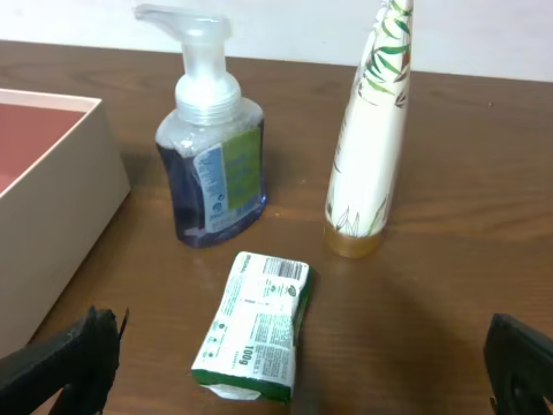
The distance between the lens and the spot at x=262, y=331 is 21.6 centimeters.
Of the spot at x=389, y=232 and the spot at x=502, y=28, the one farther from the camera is the spot at x=502, y=28.
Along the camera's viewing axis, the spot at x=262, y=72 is 54.8 centimeters out.
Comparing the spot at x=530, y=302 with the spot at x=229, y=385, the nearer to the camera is the spot at x=229, y=385.
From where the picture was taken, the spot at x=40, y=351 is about 7.5 centimeters away.
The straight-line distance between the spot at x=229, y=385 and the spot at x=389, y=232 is 18.1 centimeters.
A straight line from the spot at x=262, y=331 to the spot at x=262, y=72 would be 42.8 centimeters long.
